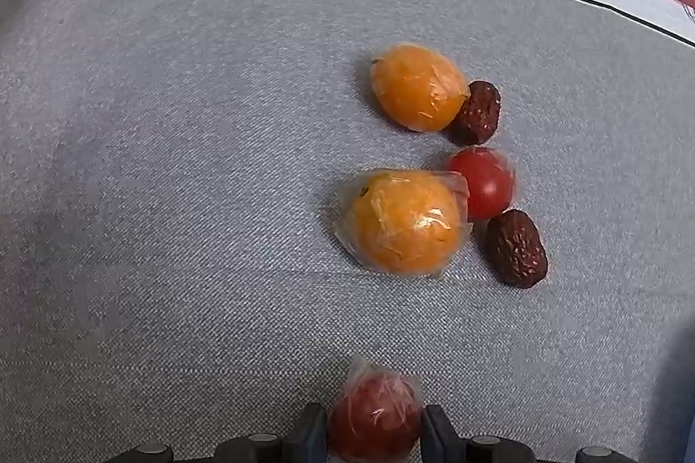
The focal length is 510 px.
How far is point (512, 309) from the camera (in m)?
0.204
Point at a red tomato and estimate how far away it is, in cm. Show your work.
Position in the image: (489, 175)
Opposite edges: (471, 146), (498, 214)
Apparent size = sqrt((498 - 471)^2 + (214 - 146)^2) = 73 px
Physical size ≈ 2.9 cm
Distance = focal length * physical size / apparent size = 510 * 2.9 / 73 = 20.3 cm
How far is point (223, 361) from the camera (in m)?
0.170
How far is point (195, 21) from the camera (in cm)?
20.6
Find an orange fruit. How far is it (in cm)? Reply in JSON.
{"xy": [421, 88], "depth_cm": 19.4}
